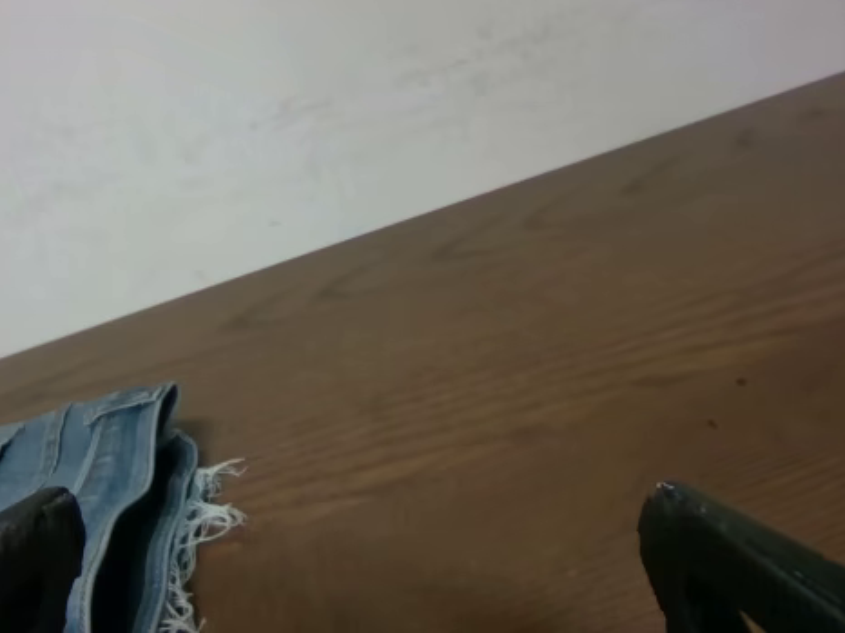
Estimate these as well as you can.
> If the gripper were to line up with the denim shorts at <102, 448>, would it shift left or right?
left
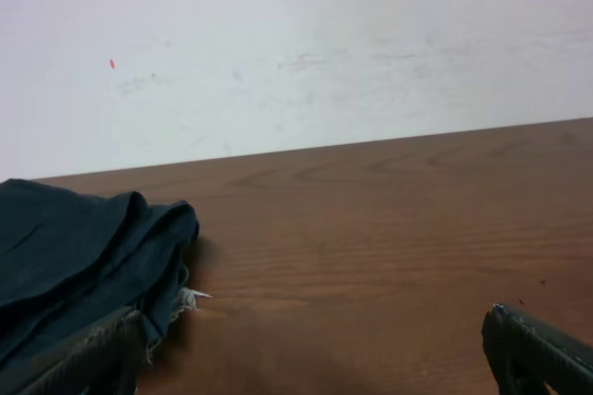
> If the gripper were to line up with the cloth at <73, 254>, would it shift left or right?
left
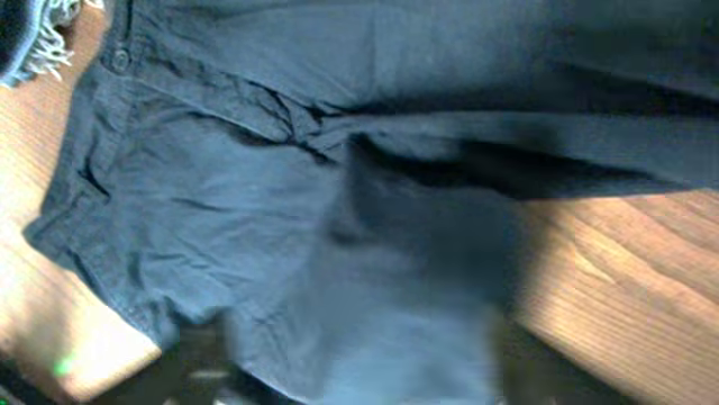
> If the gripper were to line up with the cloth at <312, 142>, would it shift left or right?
left
